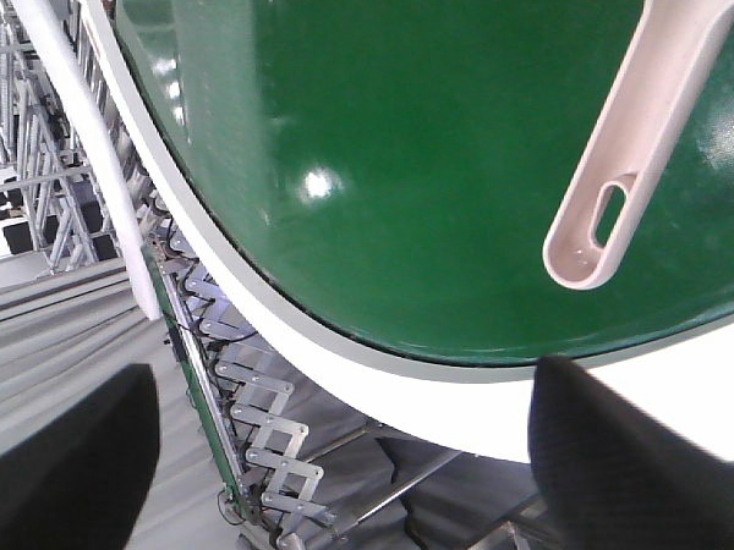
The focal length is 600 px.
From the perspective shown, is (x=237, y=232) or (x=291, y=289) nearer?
(x=291, y=289)

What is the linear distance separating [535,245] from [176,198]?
0.768 metres

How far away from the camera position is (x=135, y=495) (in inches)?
4.21

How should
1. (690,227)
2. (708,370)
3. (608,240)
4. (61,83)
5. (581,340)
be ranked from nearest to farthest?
(608,240) < (708,370) < (690,227) < (581,340) < (61,83)

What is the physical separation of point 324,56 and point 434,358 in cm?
29.1

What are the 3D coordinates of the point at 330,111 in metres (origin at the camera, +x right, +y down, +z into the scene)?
(-0.035, -0.155, 0.568)

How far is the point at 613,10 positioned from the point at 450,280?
0.240 m

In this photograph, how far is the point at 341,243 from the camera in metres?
0.634

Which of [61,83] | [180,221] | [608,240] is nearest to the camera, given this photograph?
[608,240]

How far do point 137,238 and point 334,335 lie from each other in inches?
48.55

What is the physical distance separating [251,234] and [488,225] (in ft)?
1.642

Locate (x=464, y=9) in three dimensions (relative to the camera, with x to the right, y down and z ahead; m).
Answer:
(0.063, -0.172, 0.388)

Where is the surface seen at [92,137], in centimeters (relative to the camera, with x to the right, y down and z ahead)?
(-77.0, -38.6, 166.6)

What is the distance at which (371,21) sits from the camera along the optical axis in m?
0.473

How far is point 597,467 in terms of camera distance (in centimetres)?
9.8

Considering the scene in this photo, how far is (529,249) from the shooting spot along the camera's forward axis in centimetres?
40.9

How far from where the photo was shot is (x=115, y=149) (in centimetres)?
169.2

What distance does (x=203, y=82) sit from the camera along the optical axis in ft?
2.720

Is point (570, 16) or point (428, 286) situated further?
point (428, 286)

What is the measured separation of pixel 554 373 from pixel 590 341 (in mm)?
296

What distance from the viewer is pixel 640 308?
35.1cm

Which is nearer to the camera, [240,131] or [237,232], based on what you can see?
[240,131]

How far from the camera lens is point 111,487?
0.097 metres
